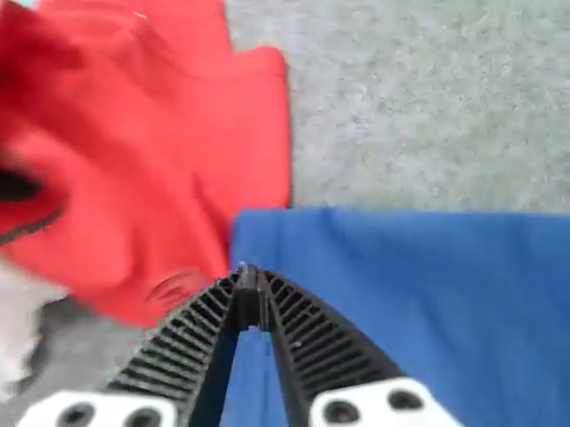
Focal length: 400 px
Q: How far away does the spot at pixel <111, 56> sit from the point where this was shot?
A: approximately 210 millimeters
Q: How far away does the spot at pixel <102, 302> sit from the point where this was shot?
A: approximately 183 millimeters
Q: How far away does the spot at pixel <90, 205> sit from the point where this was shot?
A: approximately 181 millimeters
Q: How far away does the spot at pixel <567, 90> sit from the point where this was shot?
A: approximately 235 millimeters
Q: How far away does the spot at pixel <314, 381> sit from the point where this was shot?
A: approximately 81 millimeters
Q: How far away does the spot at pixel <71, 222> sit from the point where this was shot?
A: approximately 177 millimeters
